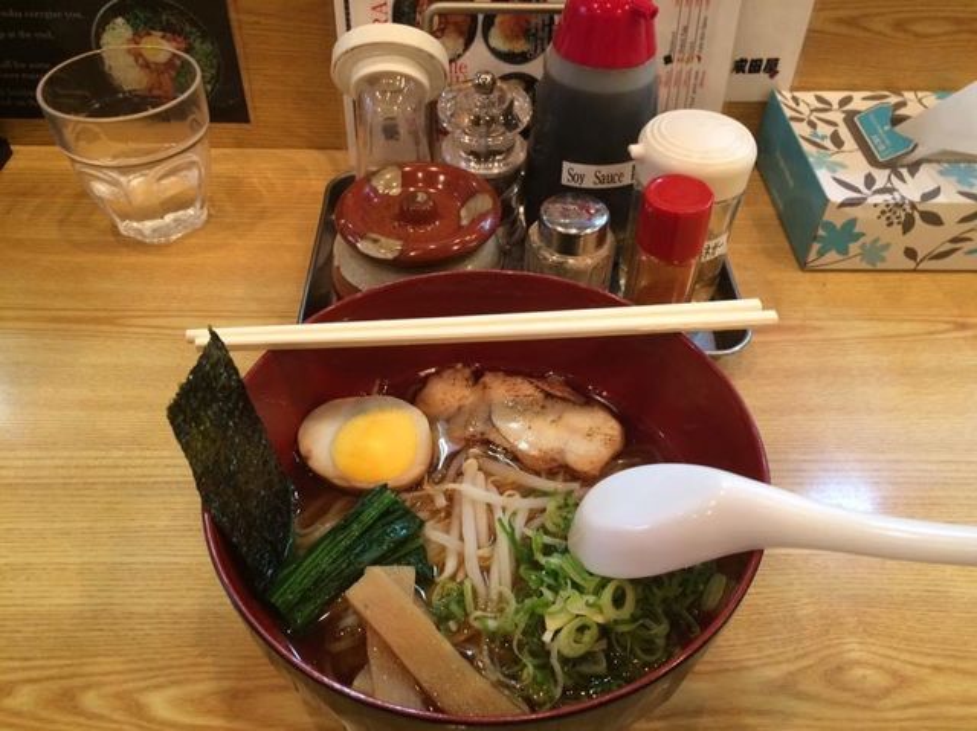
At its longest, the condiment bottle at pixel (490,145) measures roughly 9.1 centimetres.
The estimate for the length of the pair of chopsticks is 22.7 centimetres.
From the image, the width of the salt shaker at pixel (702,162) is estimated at 4.9 centimetres.
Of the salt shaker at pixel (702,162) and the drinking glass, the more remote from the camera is the drinking glass.
